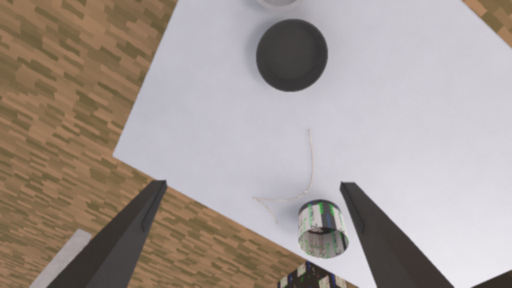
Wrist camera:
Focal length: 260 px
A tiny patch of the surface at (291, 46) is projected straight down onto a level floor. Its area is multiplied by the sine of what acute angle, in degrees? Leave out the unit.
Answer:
90
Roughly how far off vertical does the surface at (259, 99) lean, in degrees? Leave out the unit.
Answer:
90
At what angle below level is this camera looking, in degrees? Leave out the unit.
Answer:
58
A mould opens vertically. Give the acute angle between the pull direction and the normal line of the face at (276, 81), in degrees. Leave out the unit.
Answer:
64
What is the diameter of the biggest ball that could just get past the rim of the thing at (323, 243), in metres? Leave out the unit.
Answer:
0.085
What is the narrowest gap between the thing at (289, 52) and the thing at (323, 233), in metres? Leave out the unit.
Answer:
0.234
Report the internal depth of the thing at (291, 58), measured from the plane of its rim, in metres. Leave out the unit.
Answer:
0.022
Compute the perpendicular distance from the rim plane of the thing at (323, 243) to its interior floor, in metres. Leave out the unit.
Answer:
0.061
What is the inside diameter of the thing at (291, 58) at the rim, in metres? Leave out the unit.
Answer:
0.090
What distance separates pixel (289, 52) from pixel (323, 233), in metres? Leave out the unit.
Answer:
0.369
